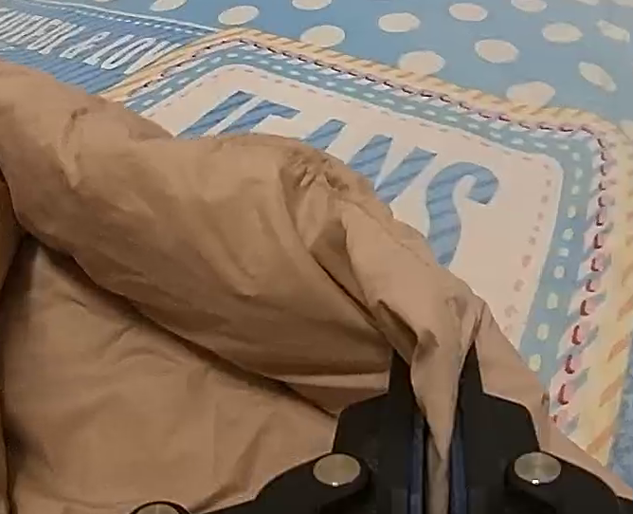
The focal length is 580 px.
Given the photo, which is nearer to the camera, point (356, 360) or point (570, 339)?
point (356, 360)

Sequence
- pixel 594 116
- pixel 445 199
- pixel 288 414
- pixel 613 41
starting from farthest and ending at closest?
pixel 613 41, pixel 594 116, pixel 445 199, pixel 288 414

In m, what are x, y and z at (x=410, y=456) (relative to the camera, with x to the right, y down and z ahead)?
(0.014, 0.032, 0.088)

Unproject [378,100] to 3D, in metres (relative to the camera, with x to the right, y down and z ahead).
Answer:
(0.035, -0.091, 0.331)

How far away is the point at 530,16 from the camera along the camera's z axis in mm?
409

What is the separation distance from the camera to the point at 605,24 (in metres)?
0.406

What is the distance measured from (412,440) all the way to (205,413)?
0.102 meters

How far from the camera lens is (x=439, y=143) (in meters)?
0.299

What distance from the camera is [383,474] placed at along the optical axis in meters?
0.085

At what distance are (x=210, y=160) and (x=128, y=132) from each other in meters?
0.032

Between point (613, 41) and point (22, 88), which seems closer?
point (22, 88)

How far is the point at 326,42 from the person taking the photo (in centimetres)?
38.3

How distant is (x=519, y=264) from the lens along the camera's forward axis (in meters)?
0.240

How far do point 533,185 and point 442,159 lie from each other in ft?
0.162

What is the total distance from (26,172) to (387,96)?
0.226m

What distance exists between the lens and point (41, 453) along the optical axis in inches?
6.81

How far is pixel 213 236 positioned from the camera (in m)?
0.142

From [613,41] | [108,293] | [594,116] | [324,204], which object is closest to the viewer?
[324,204]

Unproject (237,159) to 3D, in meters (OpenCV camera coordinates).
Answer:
(-0.020, -0.024, 0.145)

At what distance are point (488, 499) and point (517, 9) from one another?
0.436m

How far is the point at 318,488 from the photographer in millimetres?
83

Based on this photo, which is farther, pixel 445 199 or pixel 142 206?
pixel 445 199

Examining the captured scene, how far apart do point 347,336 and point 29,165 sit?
113mm
